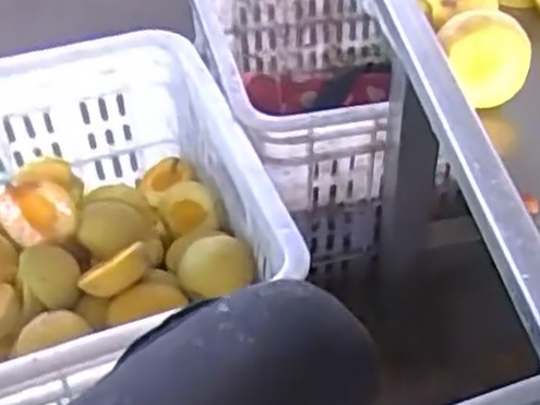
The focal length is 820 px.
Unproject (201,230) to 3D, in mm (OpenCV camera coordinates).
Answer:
(-63, 28, 799)

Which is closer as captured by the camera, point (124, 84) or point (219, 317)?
point (219, 317)

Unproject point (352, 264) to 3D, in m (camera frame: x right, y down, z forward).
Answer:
(0.090, 0.068, 0.886)

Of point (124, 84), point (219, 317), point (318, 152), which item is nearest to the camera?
point (219, 317)

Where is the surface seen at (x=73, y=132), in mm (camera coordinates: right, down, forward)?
(-194, -69, 884)

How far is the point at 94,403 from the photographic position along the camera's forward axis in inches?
15.99

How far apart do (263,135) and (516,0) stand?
0.257 meters

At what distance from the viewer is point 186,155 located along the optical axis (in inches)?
36.39

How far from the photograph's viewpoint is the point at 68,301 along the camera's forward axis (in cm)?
72.8

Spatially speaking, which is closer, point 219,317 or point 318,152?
point 219,317

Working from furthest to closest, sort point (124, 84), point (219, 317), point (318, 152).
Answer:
point (124, 84), point (318, 152), point (219, 317)

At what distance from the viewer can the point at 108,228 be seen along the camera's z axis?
2.631 feet

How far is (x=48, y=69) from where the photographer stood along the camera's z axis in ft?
2.726

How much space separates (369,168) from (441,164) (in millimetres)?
74

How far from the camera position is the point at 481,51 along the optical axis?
1.660 feet

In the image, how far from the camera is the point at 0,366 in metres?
0.555

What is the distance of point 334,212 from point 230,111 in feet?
0.539

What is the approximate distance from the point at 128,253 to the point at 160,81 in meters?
0.207

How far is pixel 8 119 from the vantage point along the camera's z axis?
840mm

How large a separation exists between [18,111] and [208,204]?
0.205 m

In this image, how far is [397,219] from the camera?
83.9cm

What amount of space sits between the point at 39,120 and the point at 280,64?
363 mm
